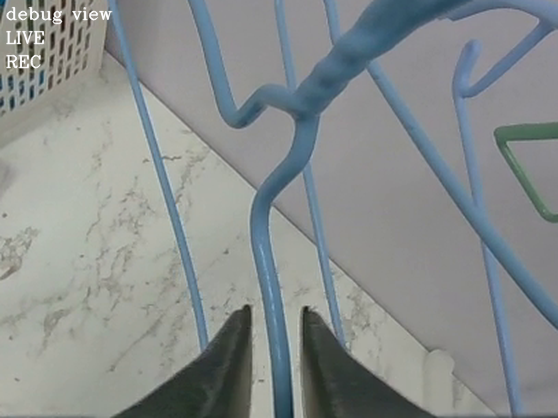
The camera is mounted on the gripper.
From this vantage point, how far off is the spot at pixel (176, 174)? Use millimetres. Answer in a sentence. From the viewpoint of this photo, the spot at pixel (176, 174) is 635 mm away.
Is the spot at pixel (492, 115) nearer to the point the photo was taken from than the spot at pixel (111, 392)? Yes.
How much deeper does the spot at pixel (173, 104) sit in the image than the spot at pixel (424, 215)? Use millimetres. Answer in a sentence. In this image, the spot at pixel (173, 104) is behind the spot at pixel (424, 215) by roughly 137 mm.
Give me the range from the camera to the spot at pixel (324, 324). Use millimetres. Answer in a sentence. The image puts the spot at pixel (324, 324) at a depth of 129 mm.
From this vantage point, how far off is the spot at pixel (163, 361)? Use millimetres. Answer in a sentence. The z-distance from the camera to the spot at pixel (163, 361) is 532 mm.
